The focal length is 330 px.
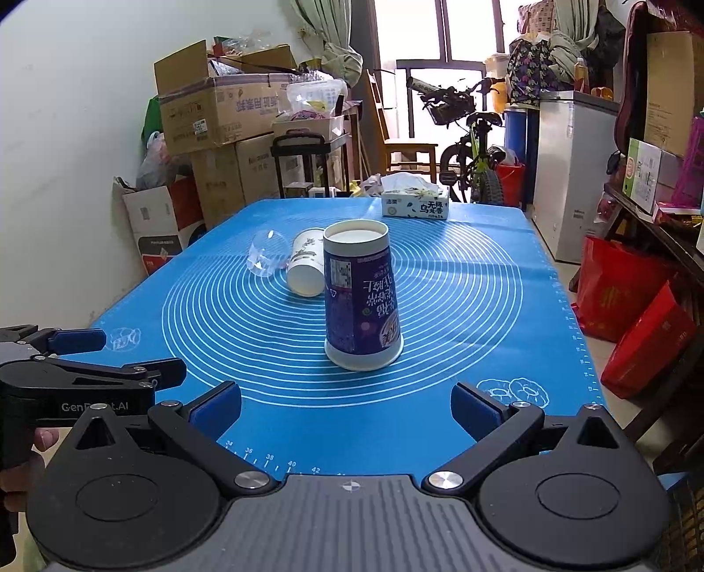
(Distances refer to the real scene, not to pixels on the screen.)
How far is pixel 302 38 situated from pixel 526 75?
139.9 cm

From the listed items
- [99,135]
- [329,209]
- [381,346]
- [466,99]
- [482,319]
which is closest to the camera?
[381,346]

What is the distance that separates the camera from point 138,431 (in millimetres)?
73

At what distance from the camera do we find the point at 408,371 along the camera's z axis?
299 mm

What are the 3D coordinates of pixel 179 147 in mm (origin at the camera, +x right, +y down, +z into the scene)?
(-575, -534, 868)

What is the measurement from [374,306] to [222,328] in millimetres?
205

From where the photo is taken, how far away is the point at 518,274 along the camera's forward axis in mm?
427

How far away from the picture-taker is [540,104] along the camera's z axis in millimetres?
1380

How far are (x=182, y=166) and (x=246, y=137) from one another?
342mm

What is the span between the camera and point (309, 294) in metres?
0.410

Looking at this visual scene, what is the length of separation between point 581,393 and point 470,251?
0.302 m

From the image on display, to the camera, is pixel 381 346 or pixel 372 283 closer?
pixel 372 283

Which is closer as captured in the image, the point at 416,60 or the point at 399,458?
the point at 399,458

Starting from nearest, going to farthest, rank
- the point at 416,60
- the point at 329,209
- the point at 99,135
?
the point at 329,209 < the point at 99,135 < the point at 416,60

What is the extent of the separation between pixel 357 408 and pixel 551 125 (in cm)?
175.2

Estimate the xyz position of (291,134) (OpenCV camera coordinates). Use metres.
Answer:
(-0.201, -0.553, 0.918)

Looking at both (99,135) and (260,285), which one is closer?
(260,285)

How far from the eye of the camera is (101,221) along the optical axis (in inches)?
40.79

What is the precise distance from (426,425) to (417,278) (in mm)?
231

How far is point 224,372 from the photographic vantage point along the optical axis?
1.031 ft

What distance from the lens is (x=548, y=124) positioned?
1311 millimetres

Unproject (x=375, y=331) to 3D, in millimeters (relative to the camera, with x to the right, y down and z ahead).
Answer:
(19, 19, 285)

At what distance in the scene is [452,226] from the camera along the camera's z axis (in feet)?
1.911
